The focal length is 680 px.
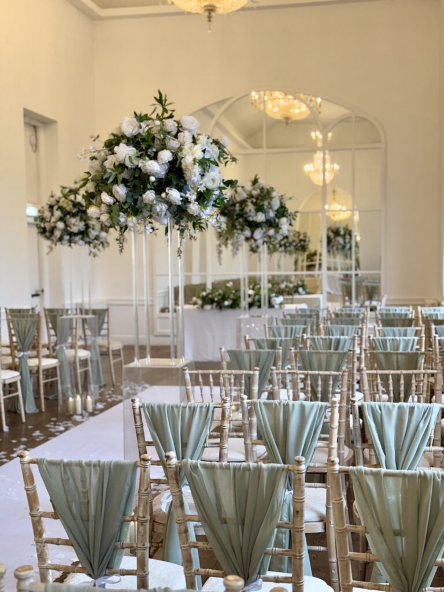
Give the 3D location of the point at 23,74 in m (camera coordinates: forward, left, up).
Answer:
(11.02, 3.20, 3.57)

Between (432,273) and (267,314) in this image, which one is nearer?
(267,314)

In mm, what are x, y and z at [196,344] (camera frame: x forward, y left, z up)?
(10750, 396, -761)

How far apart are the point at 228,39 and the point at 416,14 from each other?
3.47 meters

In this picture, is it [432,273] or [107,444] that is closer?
[107,444]

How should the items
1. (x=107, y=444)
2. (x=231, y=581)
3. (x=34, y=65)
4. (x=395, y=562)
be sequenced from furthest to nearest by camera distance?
(x=34, y=65) > (x=107, y=444) > (x=395, y=562) > (x=231, y=581)

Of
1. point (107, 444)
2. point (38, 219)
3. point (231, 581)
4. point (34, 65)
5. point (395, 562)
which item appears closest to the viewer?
point (231, 581)

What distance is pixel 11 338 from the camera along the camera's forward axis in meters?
7.25

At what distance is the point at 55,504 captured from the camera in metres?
2.14

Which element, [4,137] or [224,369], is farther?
[4,137]

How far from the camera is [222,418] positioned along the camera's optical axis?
9.84 ft

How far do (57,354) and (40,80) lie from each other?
579cm

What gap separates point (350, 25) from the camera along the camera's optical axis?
12.6m

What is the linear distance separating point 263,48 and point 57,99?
396 cm

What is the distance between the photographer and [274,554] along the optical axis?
1990 mm

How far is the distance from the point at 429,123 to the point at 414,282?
290cm

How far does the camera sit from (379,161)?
12.7 m

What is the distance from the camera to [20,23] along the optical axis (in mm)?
10914

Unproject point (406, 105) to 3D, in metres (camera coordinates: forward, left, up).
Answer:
(12.41, -3.35, 3.47)

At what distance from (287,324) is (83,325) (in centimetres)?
259

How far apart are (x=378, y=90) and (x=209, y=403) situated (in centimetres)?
1082

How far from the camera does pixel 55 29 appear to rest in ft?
39.6

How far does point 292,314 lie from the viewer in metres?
8.11
